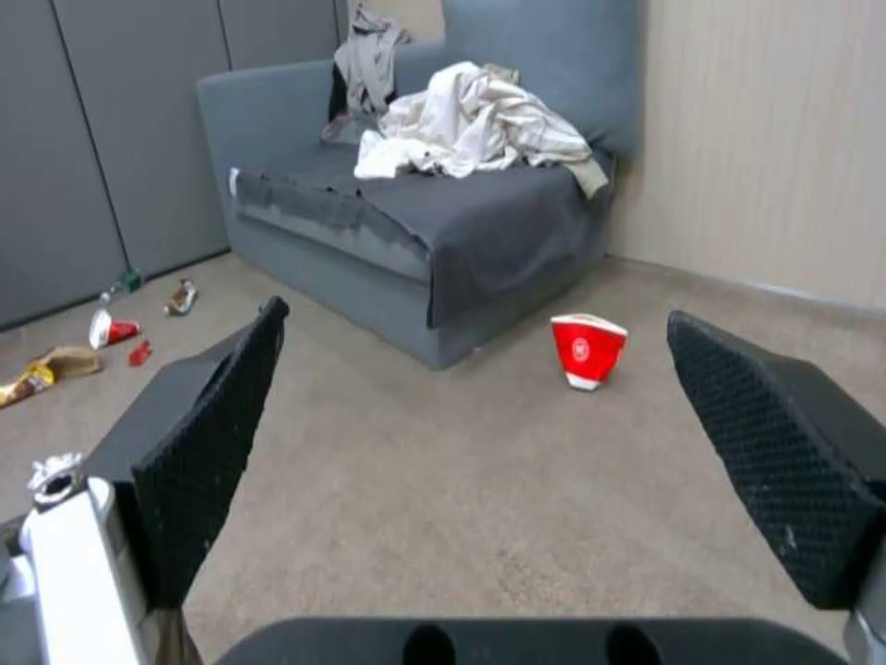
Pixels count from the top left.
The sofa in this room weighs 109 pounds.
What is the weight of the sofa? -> 109 pounds
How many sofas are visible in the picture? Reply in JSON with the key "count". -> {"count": 1}
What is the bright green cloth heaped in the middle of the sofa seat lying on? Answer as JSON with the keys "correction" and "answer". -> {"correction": "The cloth heaped in the middle of the seat is white, not bright green.", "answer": "It is lying on a dark grey cover on the sofa seat."}
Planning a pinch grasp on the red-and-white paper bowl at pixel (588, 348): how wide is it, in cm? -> 13.1 cm
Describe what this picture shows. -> A gripper's two dark fingers frame a room with a blue-grey sofa holding crumpled clothes, a red and white paper container on the floor, and several pieces of litter off to the left.
